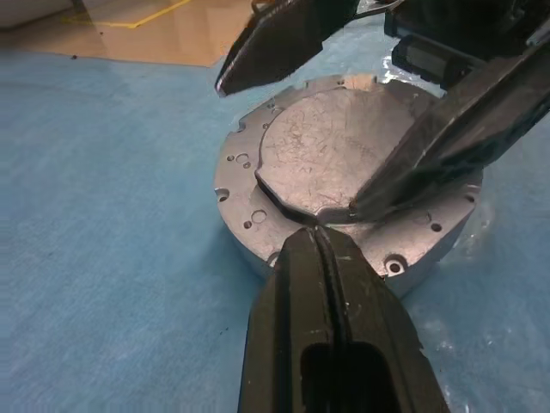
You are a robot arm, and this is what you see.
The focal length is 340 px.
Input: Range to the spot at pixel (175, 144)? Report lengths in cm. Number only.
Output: 20.1
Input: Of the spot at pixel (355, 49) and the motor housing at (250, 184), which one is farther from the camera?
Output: spot at pixel (355, 49)
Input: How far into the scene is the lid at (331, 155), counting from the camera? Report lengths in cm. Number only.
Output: 12.0
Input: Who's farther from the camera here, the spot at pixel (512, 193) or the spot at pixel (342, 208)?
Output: spot at pixel (512, 193)
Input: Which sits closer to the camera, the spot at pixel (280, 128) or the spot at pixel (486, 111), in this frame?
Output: spot at pixel (486, 111)
